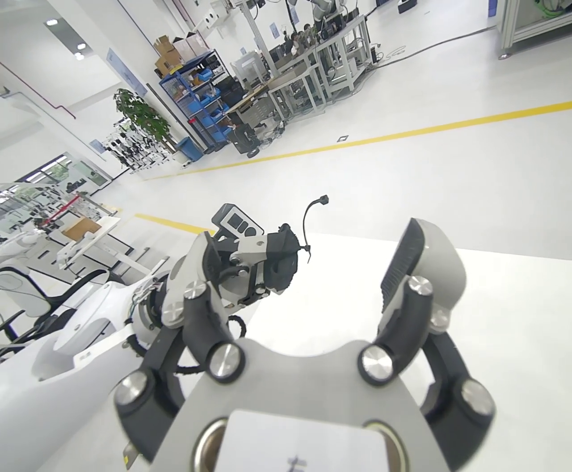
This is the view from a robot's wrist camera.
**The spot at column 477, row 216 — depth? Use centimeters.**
109.2 cm

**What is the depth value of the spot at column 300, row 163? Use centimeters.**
251.3 cm

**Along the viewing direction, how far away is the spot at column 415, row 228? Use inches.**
3.6 in

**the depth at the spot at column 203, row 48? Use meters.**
4.136 m

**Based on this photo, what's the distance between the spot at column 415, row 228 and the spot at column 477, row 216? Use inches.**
53.0 in

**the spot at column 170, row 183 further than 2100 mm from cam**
Yes

